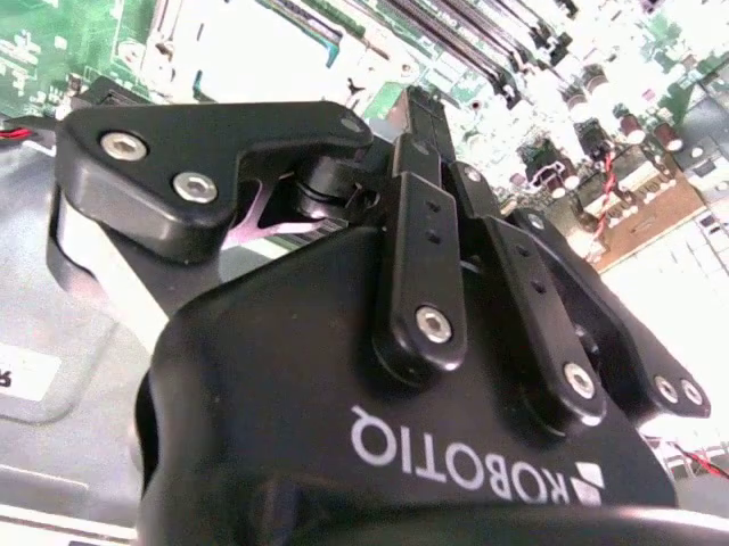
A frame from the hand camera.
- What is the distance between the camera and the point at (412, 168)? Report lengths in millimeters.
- 100 mm.
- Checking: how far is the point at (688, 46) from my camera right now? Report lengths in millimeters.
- 161 mm.
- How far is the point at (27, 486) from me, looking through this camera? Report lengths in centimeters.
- 14.1 cm.
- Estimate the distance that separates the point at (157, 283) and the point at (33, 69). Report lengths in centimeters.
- 18.2 cm.
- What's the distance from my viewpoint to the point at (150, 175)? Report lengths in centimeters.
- 6.8 cm.
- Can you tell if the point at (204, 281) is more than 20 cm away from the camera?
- No.
